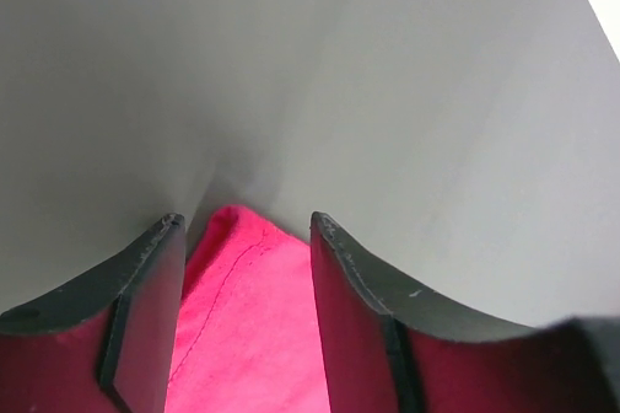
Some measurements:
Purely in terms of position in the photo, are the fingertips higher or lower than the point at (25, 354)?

higher

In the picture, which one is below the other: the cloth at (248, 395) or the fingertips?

the cloth at (248, 395)

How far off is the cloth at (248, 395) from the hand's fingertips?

85 mm

